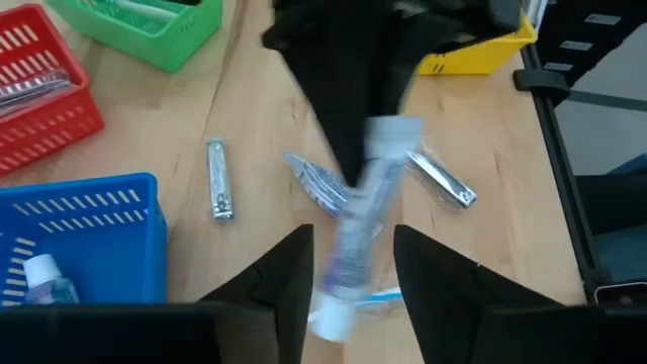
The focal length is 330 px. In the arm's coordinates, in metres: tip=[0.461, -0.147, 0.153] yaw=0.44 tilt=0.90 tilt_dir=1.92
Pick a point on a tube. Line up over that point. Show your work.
Tube: pixel (360, 228)
Going straight down, the gripper lands at: (342, 270)
Offset right in the image ≈ 0.006 m
Offset up in the image ≈ 0.016 m
Image right, in the arm's axes = (cos(yaw), sin(yaw)) = (cos(0.44), sin(0.44)) = (0.905, 0.426)
Image up, in the arm's axes = (-sin(yaw), cos(yaw)) = (-0.426, 0.905)
Move = offset right * image right + offset up * image up = 0.006 * (0.905, 0.426) + 0.016 * (-0.426, 0.905) = (-0.001, 0.017) m
Goal = tip + move = (0.461, -0.147) + (-0.001, 0.017) = (0.460, -0.130) m
Length of the move = sqrt((-0.001)^2 + 0.017^2) = 0.017 m
Lined up already (within 0.02 m)? 0.017 < 0.02, so yes
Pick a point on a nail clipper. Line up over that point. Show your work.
Nail clipper: pixel (218, 192)
Going straight down, the gripper lands at: (342, 270)
Offset right in the image ≈ -0.082 m
Offset up in the image ≈ 0.091 m
Image right, in the arm's axes = (cos(yaw), sin(yaw)) = (cos(0.44), sin(0.44)) = (0.905, 0.426)
Image up, in the arm's axes = (-sin(yaw), cos(yaw)) = (-0.426, 0.905)
Move = offset right * image right + offset up * image up = -0.082 * (0.905, 0.426) + 0.091 * (-0.426, 0.905) = (-0.113, 0.047) m
Goal = tip + move = (0.461, -0.147) + (-0.113, 0.047) = (0.348, -0.100) m
Length of the move = sqrt((-0.113)^2 + 0.047^2) = 0.122 m
Lined up already (within 0.02 m)? 0.122 >= 0.02, so no
